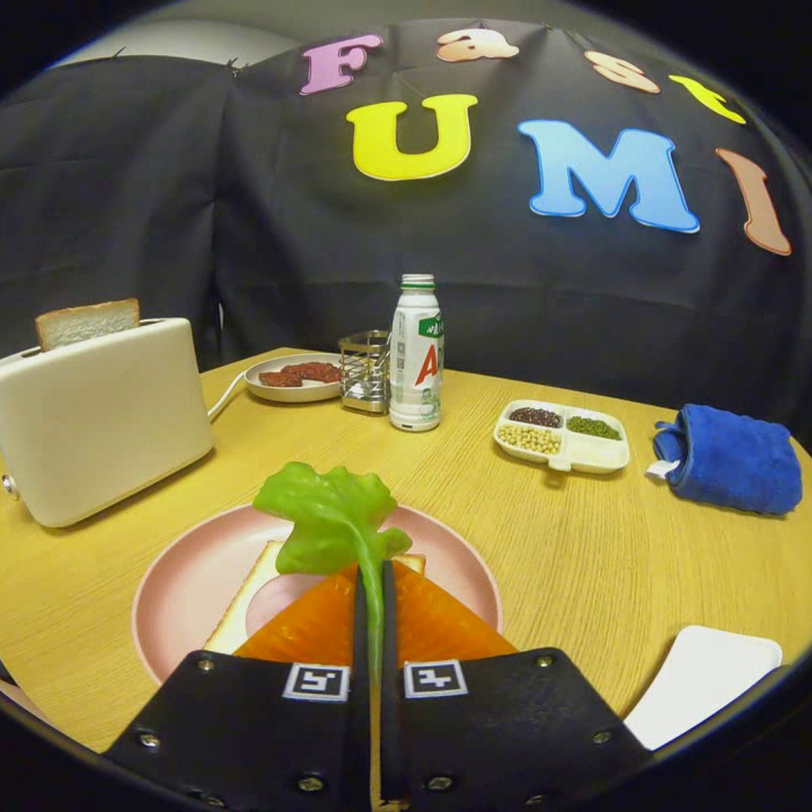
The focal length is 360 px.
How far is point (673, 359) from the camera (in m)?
0.463
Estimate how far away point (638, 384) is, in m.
0.514
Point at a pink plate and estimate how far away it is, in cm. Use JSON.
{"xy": [186, 588], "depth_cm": 16.6}
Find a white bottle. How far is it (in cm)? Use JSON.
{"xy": [417, 355], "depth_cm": 36.2}
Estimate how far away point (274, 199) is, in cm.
65.9
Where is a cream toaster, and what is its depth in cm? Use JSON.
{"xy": [95, 417], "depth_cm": 21.9}
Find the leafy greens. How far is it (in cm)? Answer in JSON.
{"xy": [327, 519], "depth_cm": 14.7}
